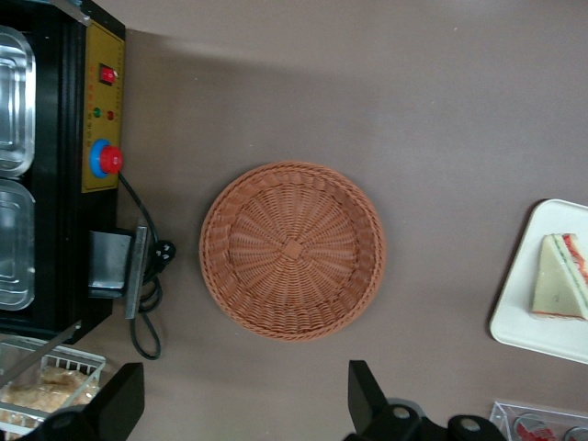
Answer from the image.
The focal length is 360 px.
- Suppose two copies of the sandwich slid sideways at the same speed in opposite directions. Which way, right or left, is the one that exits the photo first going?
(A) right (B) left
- (A) right
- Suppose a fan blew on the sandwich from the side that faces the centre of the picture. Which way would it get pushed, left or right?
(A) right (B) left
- (A) right
